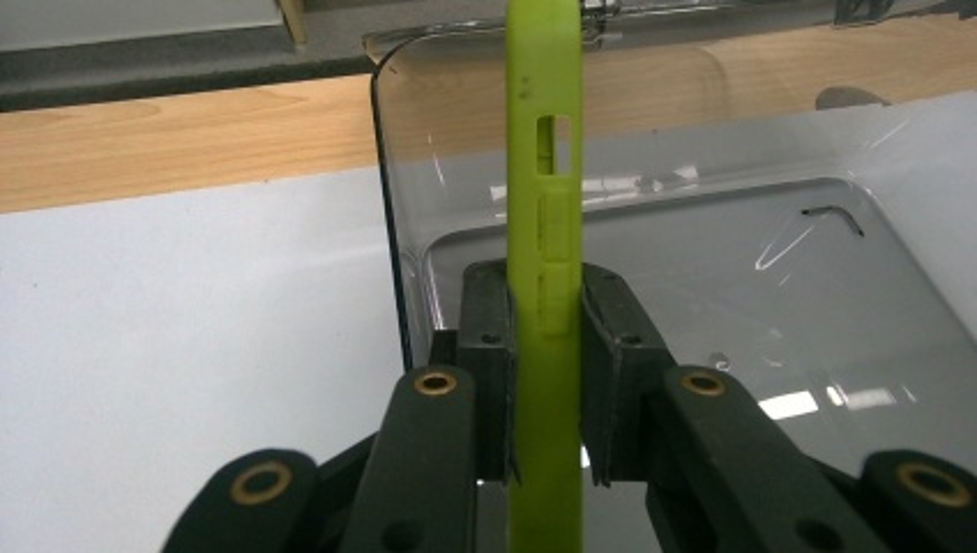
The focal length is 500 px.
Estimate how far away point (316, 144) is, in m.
0.283
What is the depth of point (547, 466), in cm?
9.5
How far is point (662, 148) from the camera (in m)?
0.257
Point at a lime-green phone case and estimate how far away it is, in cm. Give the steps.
Location: (544, 231)
Edge pixels: (508, 276), (581, 276)
Span in pixels = 581 - 508 = 73 px
Actual span ~ 1.4 cm
Distance from the camera = focal length * actual span / span in pixels = 500 * 1.4 / 73 = 9.6 cm
